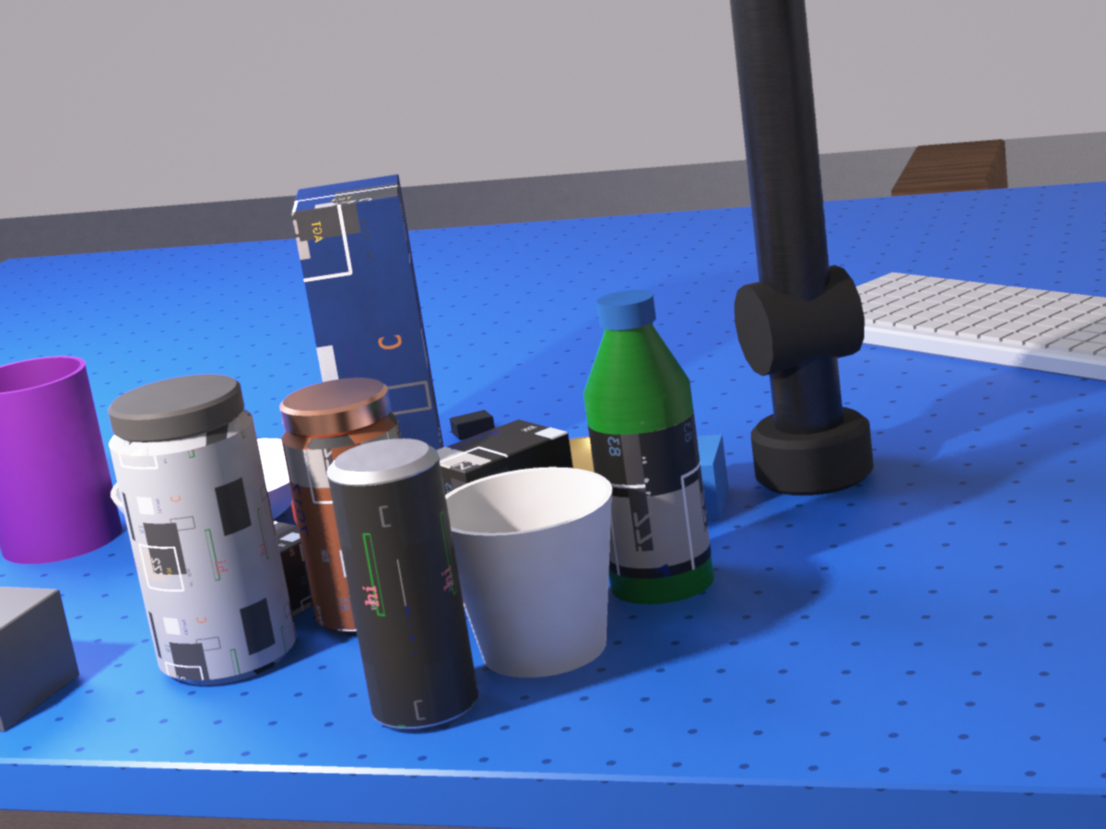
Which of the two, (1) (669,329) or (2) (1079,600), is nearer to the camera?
(2) (1079,600)

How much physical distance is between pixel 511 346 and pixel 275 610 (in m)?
0.573

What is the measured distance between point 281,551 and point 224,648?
0.088m

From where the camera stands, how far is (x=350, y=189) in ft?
3.993

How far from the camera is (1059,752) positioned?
2.678ft

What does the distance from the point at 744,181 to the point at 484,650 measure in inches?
175.54

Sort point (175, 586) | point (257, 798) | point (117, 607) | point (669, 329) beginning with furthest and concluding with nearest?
point (669, 329)
point (117, 607)
point (175, 586)
point (257, 798)

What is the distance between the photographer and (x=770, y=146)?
3.566 ft

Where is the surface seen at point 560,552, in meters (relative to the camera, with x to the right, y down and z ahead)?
(0.004, 0.067, 0.928)

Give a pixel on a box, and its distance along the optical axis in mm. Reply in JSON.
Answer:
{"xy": [367, 295], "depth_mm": 1190}

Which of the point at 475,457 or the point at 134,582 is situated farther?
the point at 134,582

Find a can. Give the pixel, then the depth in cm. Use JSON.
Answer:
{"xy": [404, 583], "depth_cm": 89.0}

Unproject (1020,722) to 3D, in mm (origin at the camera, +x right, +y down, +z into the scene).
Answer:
(207, 136, 845)

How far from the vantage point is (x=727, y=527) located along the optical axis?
1.111m

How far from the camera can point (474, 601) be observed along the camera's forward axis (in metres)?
0.950

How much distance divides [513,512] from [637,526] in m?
0.066

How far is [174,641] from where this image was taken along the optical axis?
0.993 metres

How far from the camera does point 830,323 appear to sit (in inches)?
43.94

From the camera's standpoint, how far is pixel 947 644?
92.8cm
